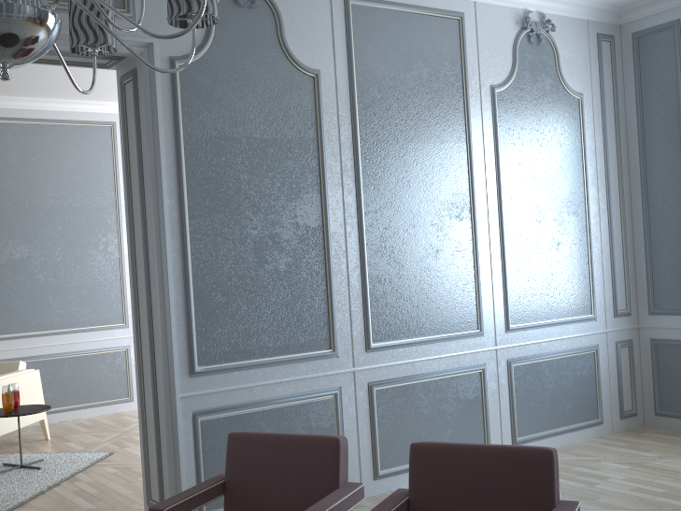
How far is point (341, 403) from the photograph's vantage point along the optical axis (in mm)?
4176

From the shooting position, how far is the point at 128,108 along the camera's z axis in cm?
378

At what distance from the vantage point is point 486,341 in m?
4.79

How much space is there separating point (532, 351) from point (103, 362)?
3889 millimetres

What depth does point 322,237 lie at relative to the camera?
4.15 m

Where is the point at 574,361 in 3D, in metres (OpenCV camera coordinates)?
(1.45, 0.66, 5.23)

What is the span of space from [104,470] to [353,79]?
112 inches

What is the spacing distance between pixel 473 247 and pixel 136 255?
195 centimetres

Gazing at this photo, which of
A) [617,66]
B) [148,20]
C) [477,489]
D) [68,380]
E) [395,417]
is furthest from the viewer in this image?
[68,380]

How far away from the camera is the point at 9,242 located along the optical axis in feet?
22.1

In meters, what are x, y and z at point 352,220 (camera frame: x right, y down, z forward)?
(0.06, -0.18, 4.26)

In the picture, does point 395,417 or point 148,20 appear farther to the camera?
point 395,417

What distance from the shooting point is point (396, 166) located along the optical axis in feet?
14.6

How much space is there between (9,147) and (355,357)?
4.05 meters

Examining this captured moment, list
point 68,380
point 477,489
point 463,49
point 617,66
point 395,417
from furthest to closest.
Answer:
point 68,380 → point 617,66 → point 463,49 → point 395,417 → point 477,489

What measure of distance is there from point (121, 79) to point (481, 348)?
8.05 feet

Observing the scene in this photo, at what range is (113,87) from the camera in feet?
21.9

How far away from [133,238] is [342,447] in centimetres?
157

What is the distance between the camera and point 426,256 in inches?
179

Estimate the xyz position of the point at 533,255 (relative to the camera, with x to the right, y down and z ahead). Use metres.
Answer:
(1.16, 0.00, 5.05)

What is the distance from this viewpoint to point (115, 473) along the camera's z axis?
5009 mm

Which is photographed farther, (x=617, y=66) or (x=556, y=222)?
(x=617, y=66)

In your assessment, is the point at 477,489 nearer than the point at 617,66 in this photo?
Yes
